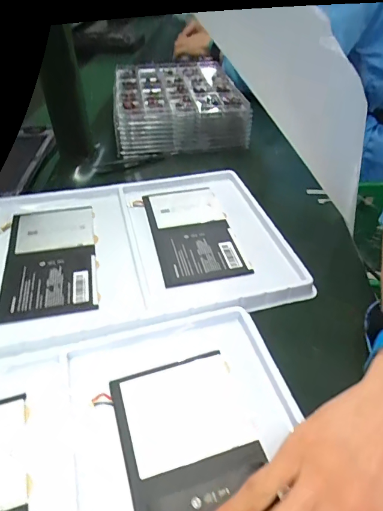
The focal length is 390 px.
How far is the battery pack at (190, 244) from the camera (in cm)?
45.3
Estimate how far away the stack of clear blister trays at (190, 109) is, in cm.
67.1
